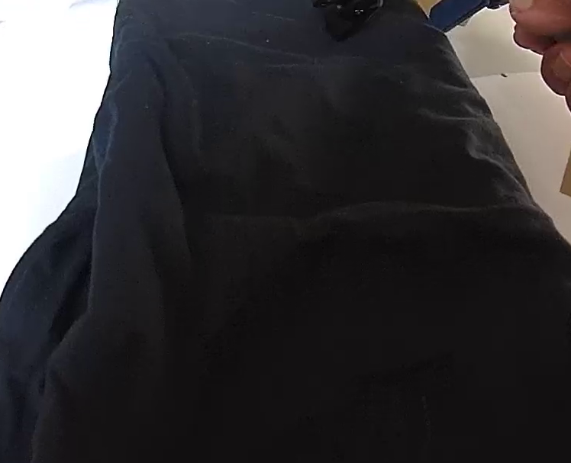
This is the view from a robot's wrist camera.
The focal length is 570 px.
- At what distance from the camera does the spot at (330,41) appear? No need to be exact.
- 27 cm
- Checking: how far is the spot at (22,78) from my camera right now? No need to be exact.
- 34 cm
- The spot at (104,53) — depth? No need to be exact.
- 34 cm
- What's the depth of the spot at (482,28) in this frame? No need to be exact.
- 35 cm
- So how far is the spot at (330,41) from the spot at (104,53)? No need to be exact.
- 16 cm
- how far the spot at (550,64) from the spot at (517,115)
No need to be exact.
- 8 cm
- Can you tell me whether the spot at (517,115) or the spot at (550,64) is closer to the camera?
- the spot at (550,64)
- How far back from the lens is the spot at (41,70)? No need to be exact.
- 34 cm
